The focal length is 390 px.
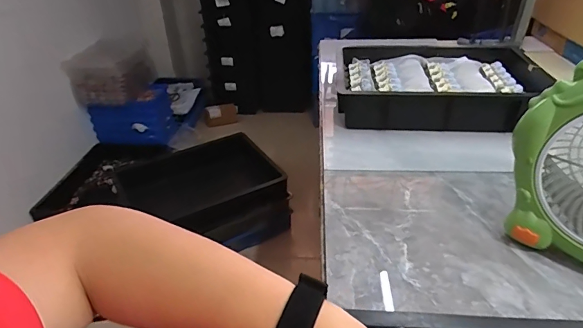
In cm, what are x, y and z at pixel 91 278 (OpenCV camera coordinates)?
(-12.9, 7.4, 25.4)

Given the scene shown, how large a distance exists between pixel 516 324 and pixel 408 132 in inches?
21.46

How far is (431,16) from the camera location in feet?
5.167

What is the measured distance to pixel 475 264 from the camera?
52.3 centimetres

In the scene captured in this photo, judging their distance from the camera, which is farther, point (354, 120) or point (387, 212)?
point (354, 120)

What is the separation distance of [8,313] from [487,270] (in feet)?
1.681

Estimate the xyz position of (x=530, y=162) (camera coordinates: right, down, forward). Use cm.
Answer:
(30.2, -0.2, 49.7)

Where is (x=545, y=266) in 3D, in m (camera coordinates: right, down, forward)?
(0.338, 0.136, 0.523)

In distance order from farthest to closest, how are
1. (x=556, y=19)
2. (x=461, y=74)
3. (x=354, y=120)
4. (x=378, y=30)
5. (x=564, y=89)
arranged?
(x=378, y=30) > (x=556, y=19) > (x=461, y=74) > (x=354, y=120) > (x=564, y=89)

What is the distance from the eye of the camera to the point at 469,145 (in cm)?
78.3

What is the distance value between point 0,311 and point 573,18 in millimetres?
1541

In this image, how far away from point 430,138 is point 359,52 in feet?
1.433

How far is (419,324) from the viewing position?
1.146 feet

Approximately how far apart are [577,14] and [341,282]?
1.236 m

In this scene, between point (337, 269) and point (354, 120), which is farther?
point (354, 120)

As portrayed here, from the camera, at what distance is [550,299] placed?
477mm

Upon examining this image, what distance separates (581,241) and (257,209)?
4.291ft

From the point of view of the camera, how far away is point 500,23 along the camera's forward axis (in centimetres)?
166.4

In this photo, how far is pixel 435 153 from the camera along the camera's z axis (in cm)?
77.4

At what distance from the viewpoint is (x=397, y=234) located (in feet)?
1.905

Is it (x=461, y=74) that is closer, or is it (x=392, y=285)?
(x=392, y=285)

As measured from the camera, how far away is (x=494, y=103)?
0.779 metres

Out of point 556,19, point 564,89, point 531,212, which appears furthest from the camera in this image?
point 556,19
